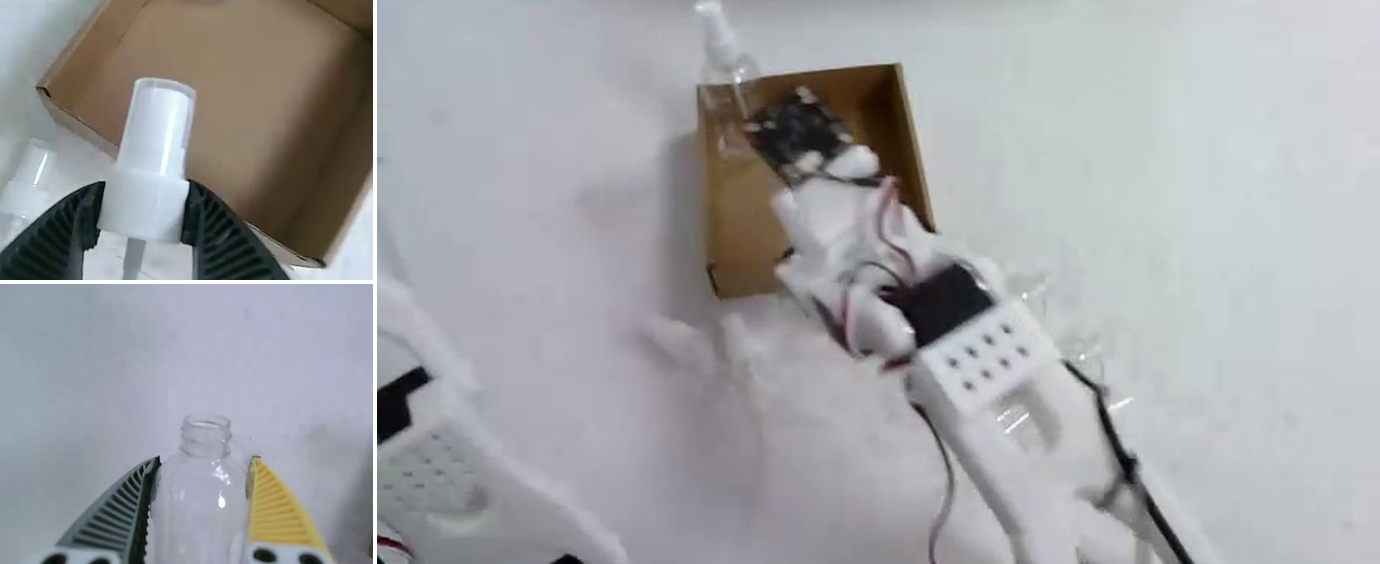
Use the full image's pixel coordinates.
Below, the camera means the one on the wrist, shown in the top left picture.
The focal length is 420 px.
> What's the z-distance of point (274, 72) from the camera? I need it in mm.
About 254 mm.
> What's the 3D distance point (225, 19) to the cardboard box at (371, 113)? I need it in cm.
About 10.0 cm.
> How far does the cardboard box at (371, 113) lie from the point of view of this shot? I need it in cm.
About 23.6 cm.
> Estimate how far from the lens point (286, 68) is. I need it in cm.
About 25.5 cm.
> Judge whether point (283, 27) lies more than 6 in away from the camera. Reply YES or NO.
YES.
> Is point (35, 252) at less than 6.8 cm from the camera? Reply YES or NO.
NO.
